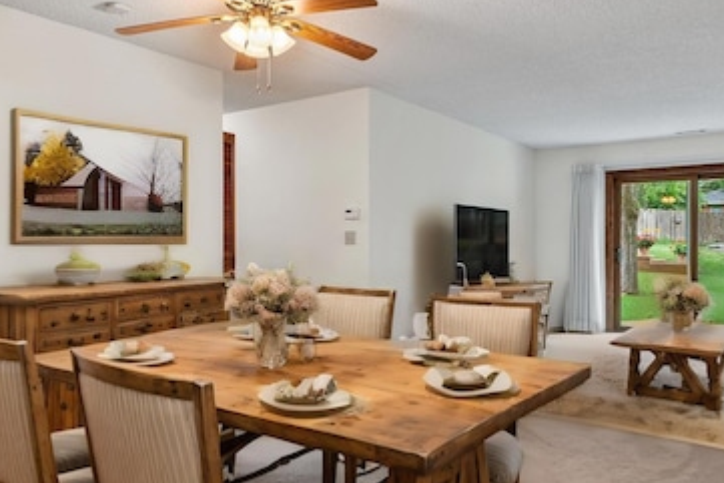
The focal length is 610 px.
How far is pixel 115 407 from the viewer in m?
1.36

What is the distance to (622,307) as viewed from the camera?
785cm

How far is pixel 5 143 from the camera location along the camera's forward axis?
3333 millimetres

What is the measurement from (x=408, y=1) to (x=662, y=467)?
9.26ft

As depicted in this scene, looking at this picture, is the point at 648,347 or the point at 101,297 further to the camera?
the point at 648,347

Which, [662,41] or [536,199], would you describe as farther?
[536,199]

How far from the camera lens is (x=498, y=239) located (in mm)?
6600

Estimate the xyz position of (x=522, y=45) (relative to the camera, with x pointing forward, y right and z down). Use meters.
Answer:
(3.86, 1.03, -1.25)

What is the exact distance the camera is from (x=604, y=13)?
3.29 metres

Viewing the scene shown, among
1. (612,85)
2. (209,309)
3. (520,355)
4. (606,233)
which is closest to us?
(520,355)

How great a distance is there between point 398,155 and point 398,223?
0.60 meters

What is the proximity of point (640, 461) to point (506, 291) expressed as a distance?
268 centimetres

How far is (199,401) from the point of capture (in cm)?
120

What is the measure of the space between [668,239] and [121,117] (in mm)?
6477

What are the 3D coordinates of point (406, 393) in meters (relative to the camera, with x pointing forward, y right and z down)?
(1.82, 0.13, 0.46)

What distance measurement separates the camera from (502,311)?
271 cm

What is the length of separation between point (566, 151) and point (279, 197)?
431 centimetres

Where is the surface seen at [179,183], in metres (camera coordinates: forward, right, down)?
(4.16, -1.23, -0.39)

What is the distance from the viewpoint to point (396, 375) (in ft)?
6.73

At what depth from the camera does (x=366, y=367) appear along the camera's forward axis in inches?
85.5

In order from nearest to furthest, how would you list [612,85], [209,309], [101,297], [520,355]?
[520,355], [101,297], [209,309], [612,85]

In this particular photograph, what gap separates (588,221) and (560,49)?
13.9ft
